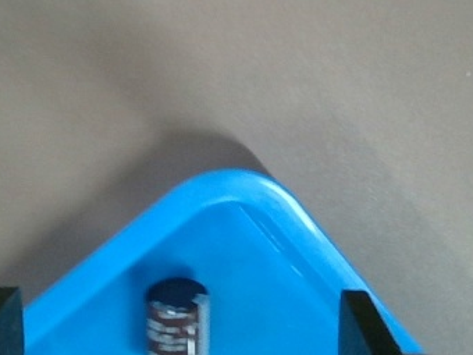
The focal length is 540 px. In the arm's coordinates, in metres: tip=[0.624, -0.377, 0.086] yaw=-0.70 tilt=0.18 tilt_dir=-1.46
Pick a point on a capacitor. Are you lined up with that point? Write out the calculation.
Capacitor: at (178, 338)
Going straight down, the gripper lands at: (170, 238)
Gap right in the picture ≈ 0.002 m
Gap up in the picture ≈ -0.048 m
Picture right, in the arm's axes = (cos(yaw), sin(yaw)) = (cos(-0.70), sin(-0.70)) = (0.765, -0.644)
Picture up, in the arm's axes = (-sin(yaw), cos(yaw)) = (0.644, 0.765)
Move = gap right × picture right + gap up × picture up = 0.002 × (0.765, -0.644) + (-0.048) × (0.644, 0.765) = (-0.029, -0.038) m
New position = tip + move = (0.624, -0.377) + (-0.029, -0.038) = (0.595, -0.415) m
Length of the move = √((-0.029)² + (-0.038)²) = 0.048 m
Lined up (within 0.02 m)? 0.048 ≥ 0.02, so no
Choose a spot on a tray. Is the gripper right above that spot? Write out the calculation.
Tray: at (302, 293)
Going straight down, the gripper lands at: (170, 238)
Gap right in the picture ≈ 0.065 m
Gap up in the picture ≈ -0.048 m
Picture right, in the arm's axes = (cos(yaw), sin(yaw)) = (cos(-0.70), sin(-0.70)) = (0.765, -0.644)
Picture up, in the arm's axes = (-sin(yaw), cos(yaw)) = (0.644, 0.765)
Move = gap right × picture right + gap up × picture up = 0.065 × (0.765, -0.644) + (-0.048) × (0.644, 0.765) = (0.019, -0.079) m
New position = tip + move = (0.624, -0.377) + (0.019, -0.079) = (0.643, -0.456) m
Length of the move = √(0.019² + (-0.079)²) = 0.081 m
Lined up (within 0.02 m)? 0.081 ≥ 0.02, so no
